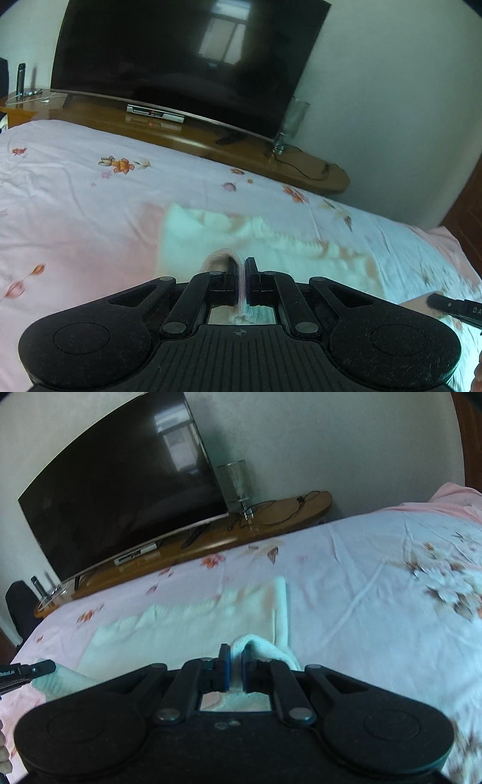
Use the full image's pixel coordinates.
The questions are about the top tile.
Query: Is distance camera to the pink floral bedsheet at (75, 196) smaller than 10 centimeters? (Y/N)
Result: N
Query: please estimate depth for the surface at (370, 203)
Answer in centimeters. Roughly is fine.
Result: about 139 centimeters
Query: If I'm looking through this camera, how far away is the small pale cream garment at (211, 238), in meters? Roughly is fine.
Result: about 0.32 meters
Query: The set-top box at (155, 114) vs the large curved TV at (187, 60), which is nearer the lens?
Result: the large curved TV
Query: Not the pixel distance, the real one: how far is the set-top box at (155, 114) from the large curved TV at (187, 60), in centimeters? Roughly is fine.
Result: about 27 centimeters
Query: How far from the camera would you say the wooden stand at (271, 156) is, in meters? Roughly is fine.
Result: about 0.94 meters
